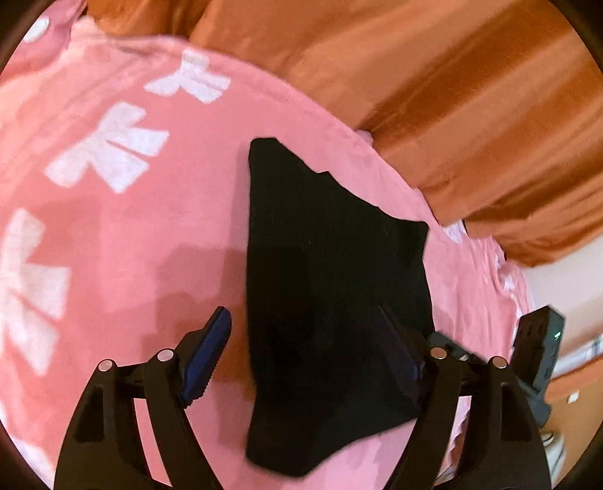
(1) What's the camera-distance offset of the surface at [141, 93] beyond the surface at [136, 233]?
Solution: Approximately 3 cm
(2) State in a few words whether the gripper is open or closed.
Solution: It is open
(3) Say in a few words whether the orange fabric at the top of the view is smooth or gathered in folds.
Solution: Gathered in folds
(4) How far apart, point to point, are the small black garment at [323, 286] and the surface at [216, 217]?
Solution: Approximately 10 cm
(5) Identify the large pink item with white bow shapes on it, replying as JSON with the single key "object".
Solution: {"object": "patterned cloth"}
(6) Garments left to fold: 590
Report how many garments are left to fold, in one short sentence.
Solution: There are 590 garments left to fold.
